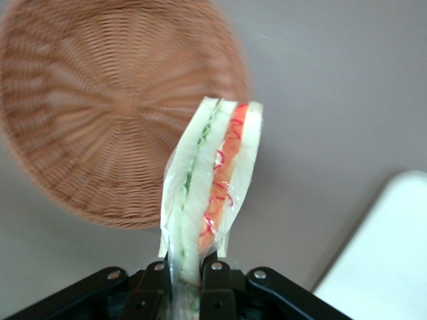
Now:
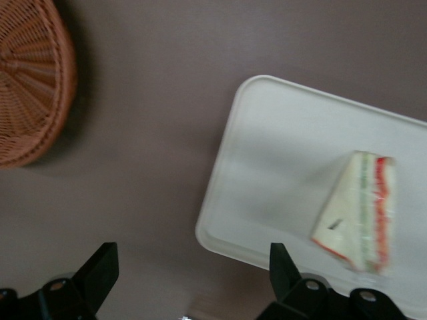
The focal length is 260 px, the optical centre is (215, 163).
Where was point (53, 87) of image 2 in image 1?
hidden
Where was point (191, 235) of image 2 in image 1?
hidden
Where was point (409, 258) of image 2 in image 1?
out of view
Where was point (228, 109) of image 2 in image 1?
[372, 195]
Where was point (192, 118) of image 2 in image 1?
[332, 198]
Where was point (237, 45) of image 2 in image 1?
[399, 138]
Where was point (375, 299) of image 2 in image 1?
on the gripper
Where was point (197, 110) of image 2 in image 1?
[340, 191]
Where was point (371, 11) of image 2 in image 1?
out of view
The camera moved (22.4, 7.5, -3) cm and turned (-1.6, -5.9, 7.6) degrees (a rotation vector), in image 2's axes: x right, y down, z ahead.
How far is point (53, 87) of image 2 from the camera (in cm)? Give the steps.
In image 1: hidden, so can't triangulate
Depth by eye ≈ 35.5 cm
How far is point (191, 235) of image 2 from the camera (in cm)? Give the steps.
In image 1: hidden, so can't triangulate
Depth by eye ≈ 40.8 cm
